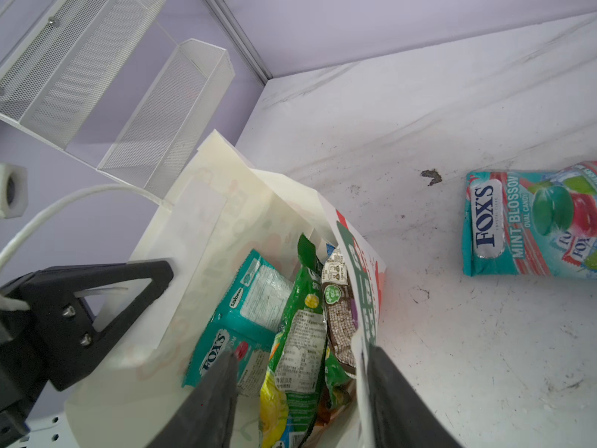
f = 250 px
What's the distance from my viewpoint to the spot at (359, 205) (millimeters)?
approximately 429 mm
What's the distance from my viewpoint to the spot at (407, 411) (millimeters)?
approximately 65 mm
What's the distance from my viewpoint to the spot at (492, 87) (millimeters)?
approximately 387 mm
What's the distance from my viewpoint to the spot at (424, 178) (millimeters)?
approximately 388 mm
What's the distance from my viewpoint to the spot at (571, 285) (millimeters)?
approximately 262 mm
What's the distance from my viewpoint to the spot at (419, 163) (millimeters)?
approximately 402 mm
